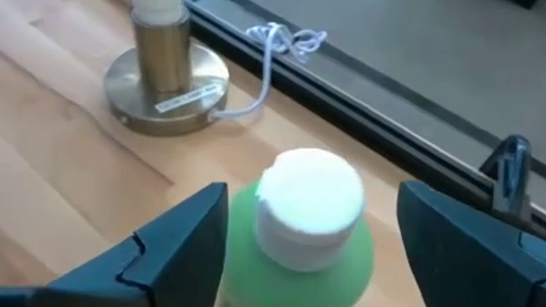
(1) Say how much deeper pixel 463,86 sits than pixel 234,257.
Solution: 162.0 centimeters.
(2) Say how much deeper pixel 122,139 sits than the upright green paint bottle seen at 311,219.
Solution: 21.4 centimeters.
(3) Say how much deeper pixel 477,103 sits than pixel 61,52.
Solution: 131.8 centimeters.
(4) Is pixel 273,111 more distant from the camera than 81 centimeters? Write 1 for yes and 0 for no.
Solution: 0
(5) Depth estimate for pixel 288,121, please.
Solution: 34.4 centimeters.
